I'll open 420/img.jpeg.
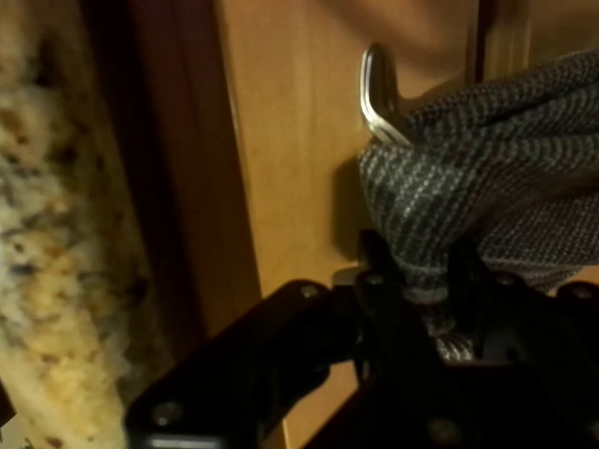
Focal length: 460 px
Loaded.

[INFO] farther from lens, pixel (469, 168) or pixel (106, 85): Pixel (469, 168)
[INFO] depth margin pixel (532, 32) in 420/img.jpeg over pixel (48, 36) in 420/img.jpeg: 149 mm
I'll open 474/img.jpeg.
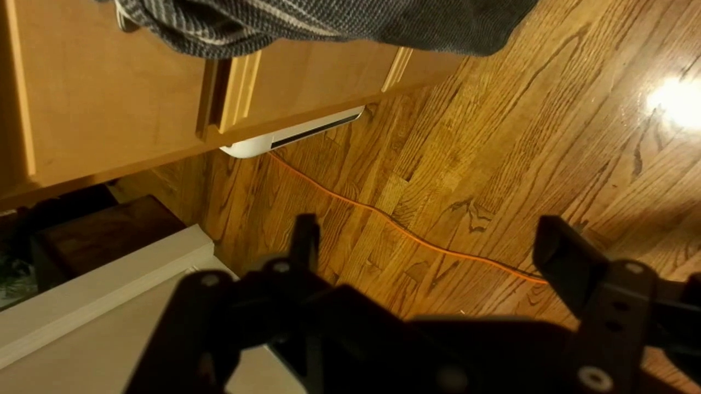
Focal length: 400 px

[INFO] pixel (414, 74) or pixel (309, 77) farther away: Pixel (414, 74)
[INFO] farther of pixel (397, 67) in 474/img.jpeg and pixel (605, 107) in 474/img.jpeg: Pixel (605, 107) in 474/img.jpeg
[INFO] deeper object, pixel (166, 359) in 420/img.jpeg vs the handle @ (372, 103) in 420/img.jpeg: The handle @ (372, 103) in 420/img.jpeg
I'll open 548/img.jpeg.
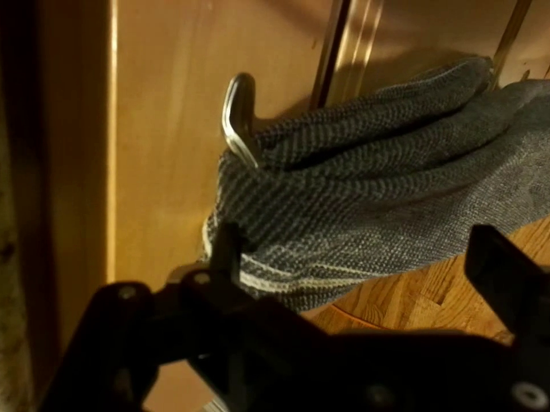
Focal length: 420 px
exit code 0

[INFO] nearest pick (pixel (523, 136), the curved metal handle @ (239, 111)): The curved metal handle @ (239, 111)
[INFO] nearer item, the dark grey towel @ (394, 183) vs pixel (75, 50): Pixel (75, 50)
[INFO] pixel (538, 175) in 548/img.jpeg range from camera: 345 mm
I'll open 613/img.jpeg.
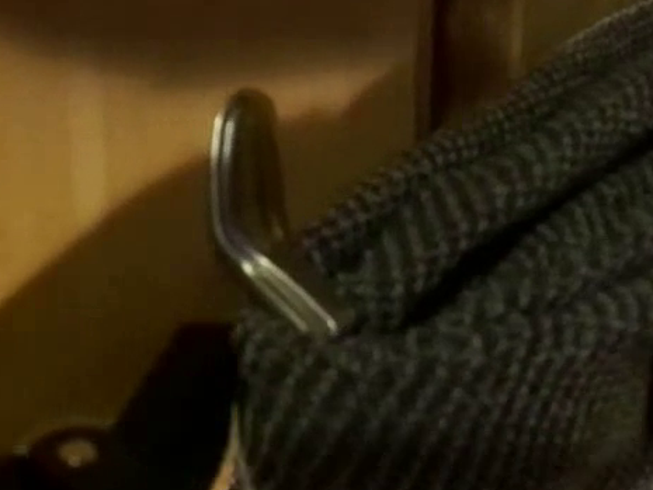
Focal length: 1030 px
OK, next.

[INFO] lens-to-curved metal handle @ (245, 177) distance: 158 mm
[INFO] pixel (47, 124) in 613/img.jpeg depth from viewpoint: 127 mm
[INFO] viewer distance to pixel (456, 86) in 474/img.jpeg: 942 mm
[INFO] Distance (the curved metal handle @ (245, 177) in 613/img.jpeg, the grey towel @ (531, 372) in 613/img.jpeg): 52 mm
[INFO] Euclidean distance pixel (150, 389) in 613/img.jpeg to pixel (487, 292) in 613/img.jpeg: 57 mm
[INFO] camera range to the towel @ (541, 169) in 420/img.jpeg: 150 mm
